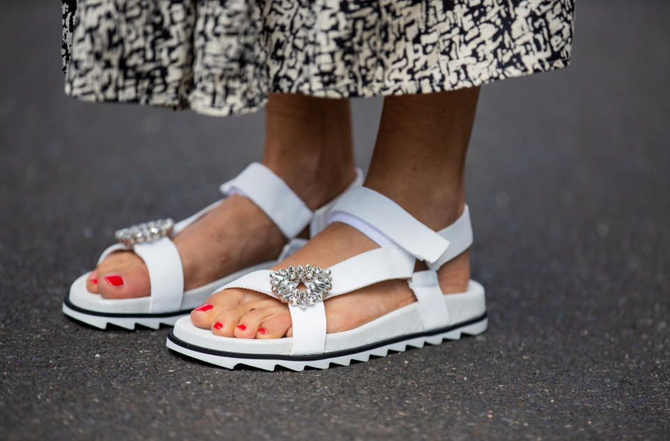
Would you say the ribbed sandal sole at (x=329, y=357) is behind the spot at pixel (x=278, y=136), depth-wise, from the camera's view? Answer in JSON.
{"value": false}
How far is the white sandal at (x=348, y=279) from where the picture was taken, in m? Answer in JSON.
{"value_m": 0.809}
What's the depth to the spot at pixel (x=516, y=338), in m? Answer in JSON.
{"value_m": 0.889}
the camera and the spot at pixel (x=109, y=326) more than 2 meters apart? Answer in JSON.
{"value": false}
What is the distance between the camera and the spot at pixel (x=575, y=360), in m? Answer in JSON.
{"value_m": 0.851}
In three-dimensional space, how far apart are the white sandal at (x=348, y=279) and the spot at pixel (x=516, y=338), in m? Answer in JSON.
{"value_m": 0.174}
